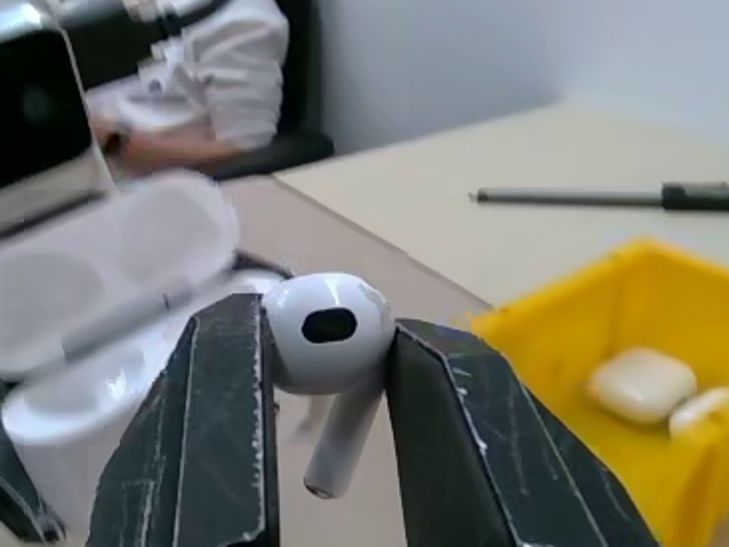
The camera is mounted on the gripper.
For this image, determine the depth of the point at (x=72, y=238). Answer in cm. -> 14.1 centimeters
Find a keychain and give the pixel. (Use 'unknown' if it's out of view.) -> unknown
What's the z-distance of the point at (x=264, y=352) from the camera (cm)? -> 8.1 centimeters
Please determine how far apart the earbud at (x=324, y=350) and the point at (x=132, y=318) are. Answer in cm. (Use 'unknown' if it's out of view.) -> 5.4 centimeters
